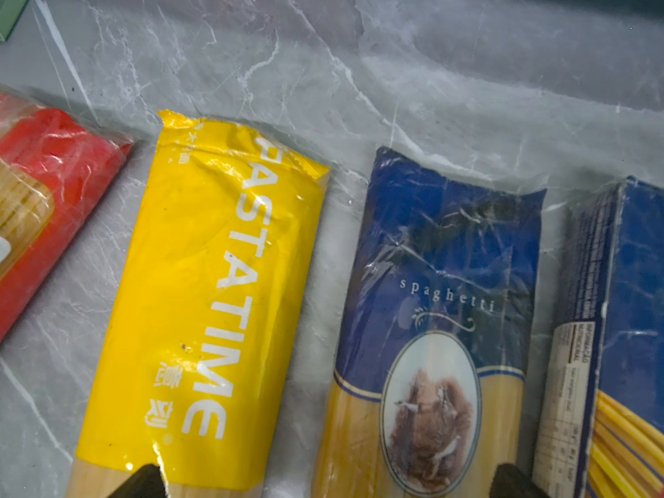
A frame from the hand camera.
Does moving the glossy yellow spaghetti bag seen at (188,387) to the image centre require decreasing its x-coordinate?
No
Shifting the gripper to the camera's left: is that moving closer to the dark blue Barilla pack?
No
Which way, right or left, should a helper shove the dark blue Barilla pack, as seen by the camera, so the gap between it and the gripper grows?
Right
